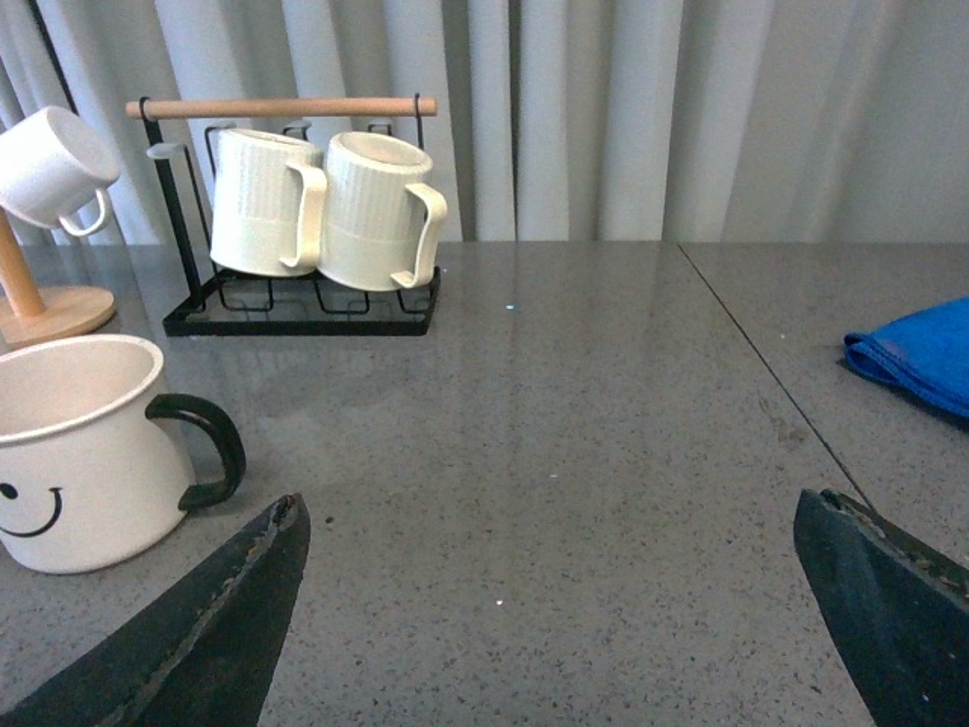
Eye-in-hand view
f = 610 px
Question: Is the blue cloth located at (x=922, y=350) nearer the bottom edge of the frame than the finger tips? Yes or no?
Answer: no

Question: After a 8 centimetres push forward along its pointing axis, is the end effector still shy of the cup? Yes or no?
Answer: yes

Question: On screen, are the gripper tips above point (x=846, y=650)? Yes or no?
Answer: yes

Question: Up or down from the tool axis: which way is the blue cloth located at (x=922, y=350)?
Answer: down

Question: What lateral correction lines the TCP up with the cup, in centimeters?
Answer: left: 18.2 centimetres

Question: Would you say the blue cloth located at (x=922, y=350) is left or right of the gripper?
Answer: right

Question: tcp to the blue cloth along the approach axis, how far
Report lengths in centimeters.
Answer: around 27.9 centimetres

